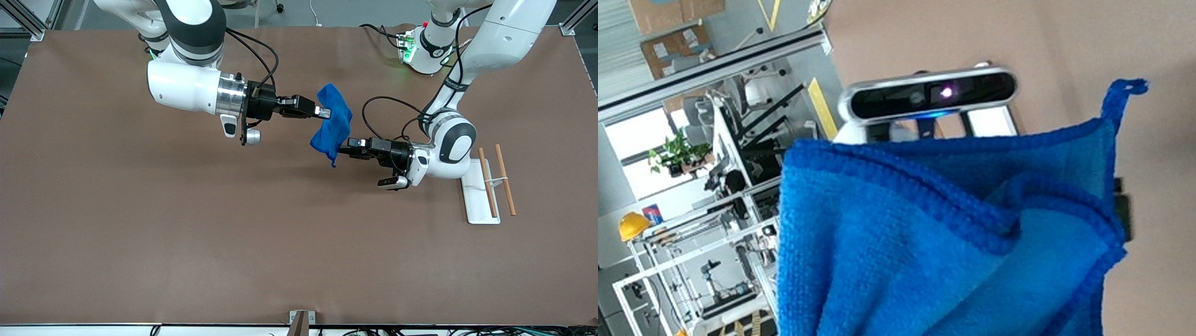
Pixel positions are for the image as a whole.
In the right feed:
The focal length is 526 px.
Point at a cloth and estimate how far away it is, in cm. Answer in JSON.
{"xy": [953, 300], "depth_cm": 15.0}
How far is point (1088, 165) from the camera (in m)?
0.156
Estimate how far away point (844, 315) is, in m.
0.153
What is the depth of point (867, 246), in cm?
14.9
